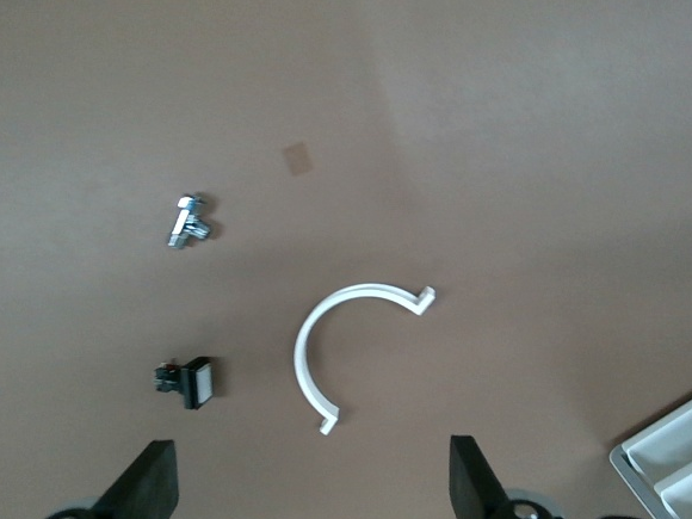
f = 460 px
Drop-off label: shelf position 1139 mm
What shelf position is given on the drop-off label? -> The label gives a shelf position of 1139 mm.
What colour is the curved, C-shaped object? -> White
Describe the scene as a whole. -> A few small objects are spread out on a plain brownish surface, including a curved strip, a shiny metal fitting and a small dark part with a pale face. Two dark gripper fingers reach in from the bottom edge. Part of a light-coloured tray or container shows at the lower right.
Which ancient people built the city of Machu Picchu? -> Machu Picchu was built by the Inca.
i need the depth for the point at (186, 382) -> Its depth is about 493 mm.
